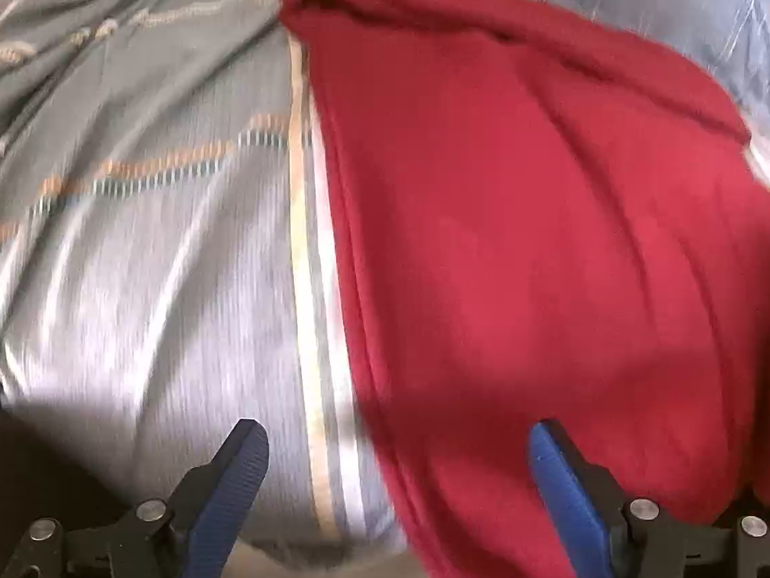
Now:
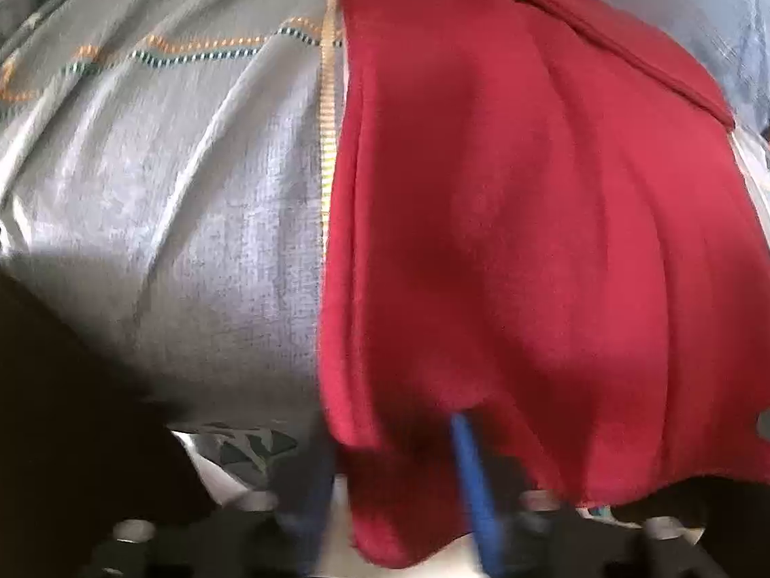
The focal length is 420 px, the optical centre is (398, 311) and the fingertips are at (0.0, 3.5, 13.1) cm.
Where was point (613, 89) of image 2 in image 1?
[618, 121]
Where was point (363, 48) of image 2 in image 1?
[337, 139]
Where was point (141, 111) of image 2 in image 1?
[109, 251]
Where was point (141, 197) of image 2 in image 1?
[118, 345]
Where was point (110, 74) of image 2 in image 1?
[77, 209]
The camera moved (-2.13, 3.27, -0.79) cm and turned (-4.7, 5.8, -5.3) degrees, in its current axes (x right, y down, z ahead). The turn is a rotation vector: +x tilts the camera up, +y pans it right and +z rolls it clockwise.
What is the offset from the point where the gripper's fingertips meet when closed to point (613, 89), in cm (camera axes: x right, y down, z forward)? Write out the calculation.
Same point in image 1: (618, 121)
Lens distortion: too large to triangulate
Depth ≈ 21.8 cm
Right of the camera ≈ 13.9 cm
Down from the camera ≈ -14.3 cm
Offset = (right, down, depth) - fingertips = (13.9, -14.3, 21.8) - (0.0, 3.5, 13.1) = (13.9, -17.8, 8.7) cm
Between the fingers? no
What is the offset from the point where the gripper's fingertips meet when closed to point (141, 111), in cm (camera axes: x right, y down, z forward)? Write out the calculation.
Same point in image 1: (109, 251)
Lens distortion: large, but it mostly cancels out here
Without the rotation = (109, 251) rotated by (4.7, -5.8, 5.3) degrees = (44, 178)
Shift in x = 44 - 141 = -97 px
Pixels from centre = 44 - 398 = -354 px
Depth = (focal length · move right - pixels from centre · move ahead) / shift = (420 · (-2.13) - (-354) · (-0.79)) / (-97) = (-894.6 - 279.66) / (-97) = -1174.26 / (-97) = 12.1 cm
Right of the camera ≈ -9.4 cm
Down from the camera ≈ -7.3 cm
Offset = (right, down, depth) - fingertips = (-9.4, -7.3, 12.1) - (0.0, 3.5, 13.1) = (-9.4, -10.8, -1.0) cm
Between the fingers? no
